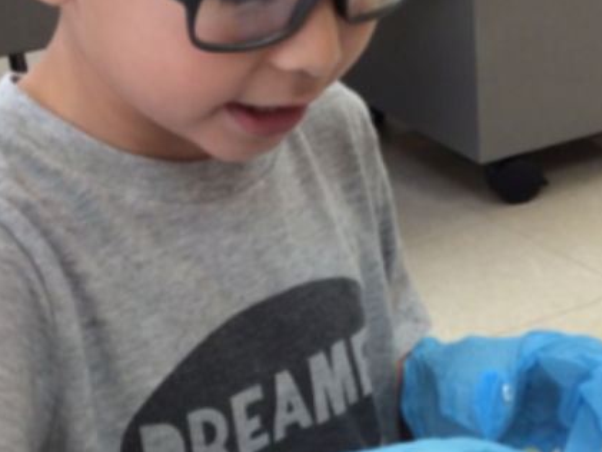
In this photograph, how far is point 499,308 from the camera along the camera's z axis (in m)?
2.01

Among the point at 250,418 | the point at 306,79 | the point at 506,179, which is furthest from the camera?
the point at 506,179

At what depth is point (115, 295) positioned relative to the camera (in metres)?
0.74

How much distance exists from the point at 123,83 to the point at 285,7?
109 mm

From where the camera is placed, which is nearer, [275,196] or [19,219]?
[19,219]

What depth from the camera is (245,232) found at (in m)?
0.80

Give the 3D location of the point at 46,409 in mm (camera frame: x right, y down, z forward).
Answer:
(-140, 101, 695)

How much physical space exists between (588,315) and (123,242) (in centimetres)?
134

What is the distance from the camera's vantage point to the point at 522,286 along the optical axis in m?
2.07

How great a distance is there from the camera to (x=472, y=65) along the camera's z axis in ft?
7.26

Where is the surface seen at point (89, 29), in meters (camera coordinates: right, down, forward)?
(-0.12, -0.11, 0.69)

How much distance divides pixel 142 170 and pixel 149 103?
0.29ft

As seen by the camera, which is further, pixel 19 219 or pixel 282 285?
pixel 282 285

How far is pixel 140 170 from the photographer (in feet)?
2.49

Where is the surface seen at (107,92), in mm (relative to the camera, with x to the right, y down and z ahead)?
(-115, -80, 756)

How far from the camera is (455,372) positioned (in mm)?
840

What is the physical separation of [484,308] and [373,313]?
1.13m

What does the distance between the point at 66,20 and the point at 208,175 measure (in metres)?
0.13

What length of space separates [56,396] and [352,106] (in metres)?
0.32

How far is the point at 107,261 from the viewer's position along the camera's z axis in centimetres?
74

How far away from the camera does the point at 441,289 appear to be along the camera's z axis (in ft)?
6.85

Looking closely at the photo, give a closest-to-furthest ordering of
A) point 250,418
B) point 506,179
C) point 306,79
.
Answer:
point 306,79 < point 250,418 < point 506,179

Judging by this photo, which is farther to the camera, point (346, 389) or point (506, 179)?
point (506, 179)
